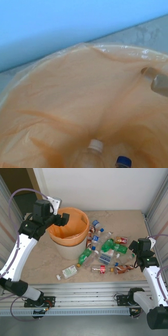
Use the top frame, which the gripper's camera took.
Q: Align with the bin near (66,81): left or right?
A: left
Q: Would a 11 cm advance of the TCP along its approach vector fall short of the bin near (66,81)?
A: Yes.
